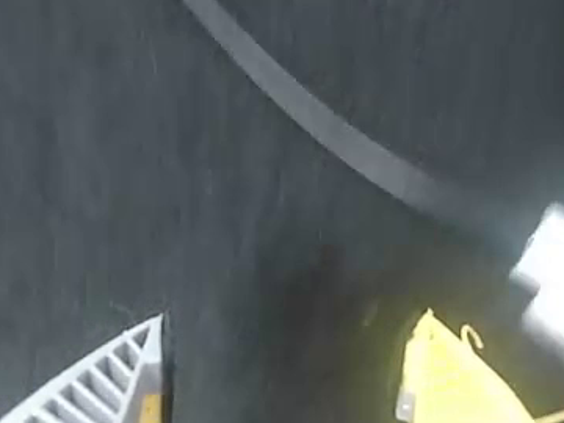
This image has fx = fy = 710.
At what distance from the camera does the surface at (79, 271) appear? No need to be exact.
About 156 mm
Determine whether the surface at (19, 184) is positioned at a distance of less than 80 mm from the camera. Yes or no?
No
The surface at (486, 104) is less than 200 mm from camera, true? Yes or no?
Yes
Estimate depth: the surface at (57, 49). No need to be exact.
About 160 mm
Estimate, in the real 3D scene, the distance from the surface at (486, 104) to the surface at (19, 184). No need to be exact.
About 104 mm
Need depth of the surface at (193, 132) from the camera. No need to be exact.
About 158 mm
